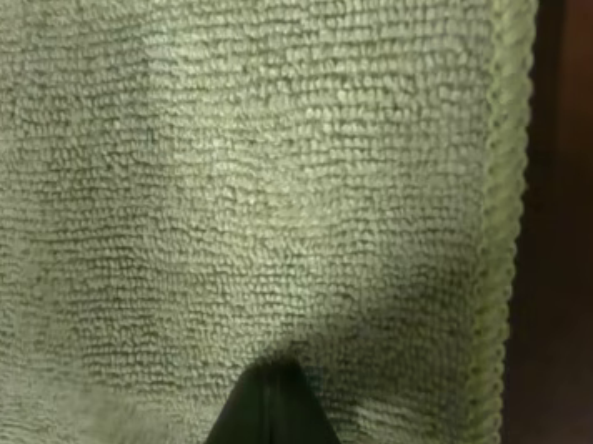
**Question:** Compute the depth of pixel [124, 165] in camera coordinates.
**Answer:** 8.6 cm from the camera.

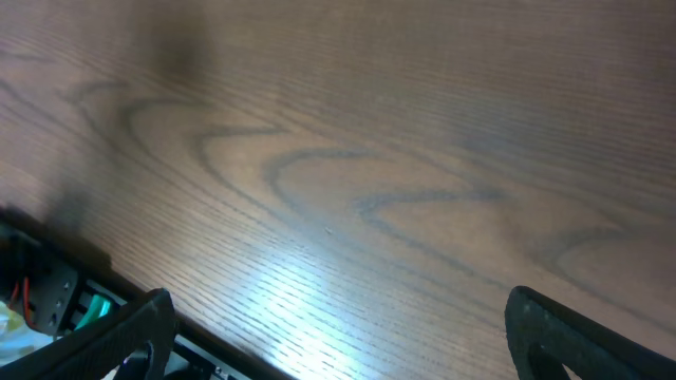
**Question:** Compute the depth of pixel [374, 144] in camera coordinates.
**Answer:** 29.9 cm from the camera.

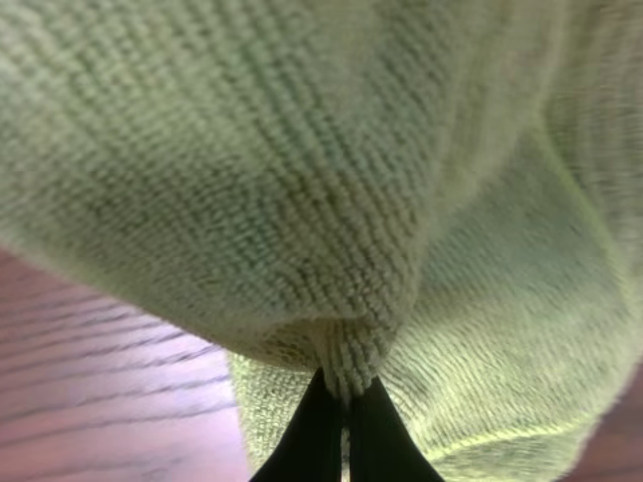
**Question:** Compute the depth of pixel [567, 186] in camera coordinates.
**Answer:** 12.5 cm from the camera.

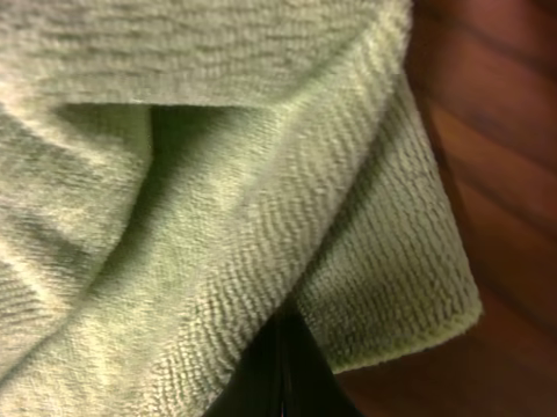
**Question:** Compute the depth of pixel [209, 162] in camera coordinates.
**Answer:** 9.4 cm from the camera.

